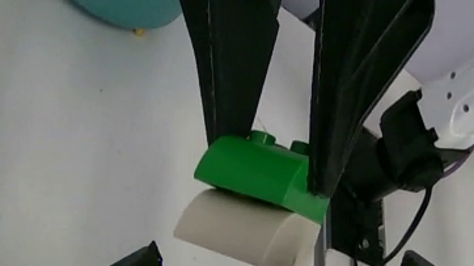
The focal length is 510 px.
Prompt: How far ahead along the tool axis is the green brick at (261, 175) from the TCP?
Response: About 2.2 centimeters.

